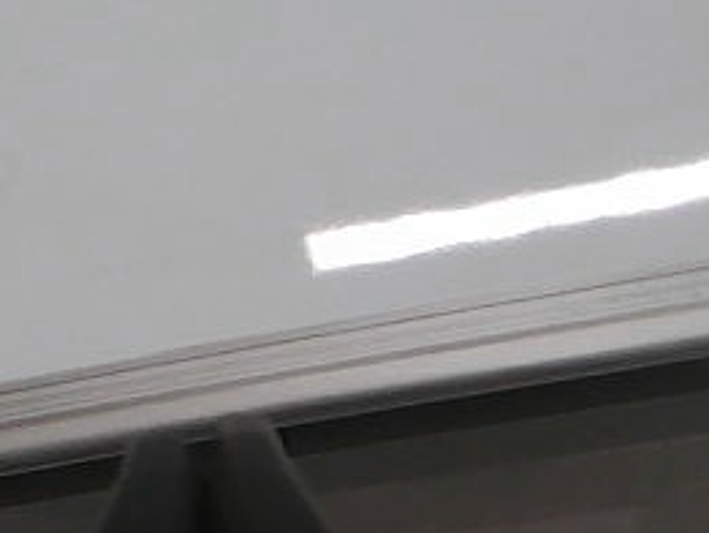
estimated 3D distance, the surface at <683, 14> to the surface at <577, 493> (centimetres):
13.0
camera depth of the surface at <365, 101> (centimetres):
31.4
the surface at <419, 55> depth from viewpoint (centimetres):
31.4
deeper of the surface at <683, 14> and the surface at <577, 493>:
surface at <577, 493>
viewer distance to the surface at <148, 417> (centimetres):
31.2
